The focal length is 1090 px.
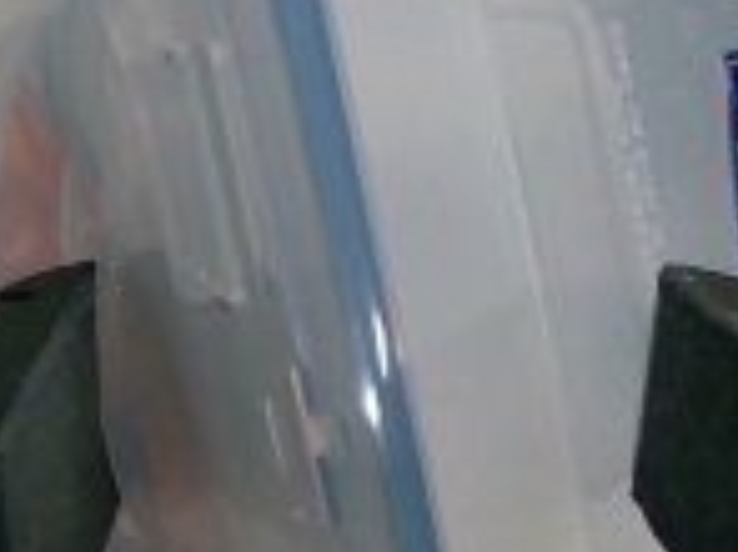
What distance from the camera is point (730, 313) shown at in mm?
94

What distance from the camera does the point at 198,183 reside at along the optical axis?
0.09 metres

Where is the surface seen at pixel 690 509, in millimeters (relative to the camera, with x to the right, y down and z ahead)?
(29, 21, 98)

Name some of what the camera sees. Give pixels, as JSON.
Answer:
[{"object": "lid", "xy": [549, 278]}]

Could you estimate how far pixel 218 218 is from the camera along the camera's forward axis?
0.09m

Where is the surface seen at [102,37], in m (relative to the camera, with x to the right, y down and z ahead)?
(-0.023, -0.020, 0.095)

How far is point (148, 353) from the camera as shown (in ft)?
0.32

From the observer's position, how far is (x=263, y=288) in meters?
0.09

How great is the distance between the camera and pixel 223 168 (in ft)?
0.29

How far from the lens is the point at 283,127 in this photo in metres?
0.09

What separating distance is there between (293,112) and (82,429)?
0.108 ft

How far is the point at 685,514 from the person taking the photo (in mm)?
98
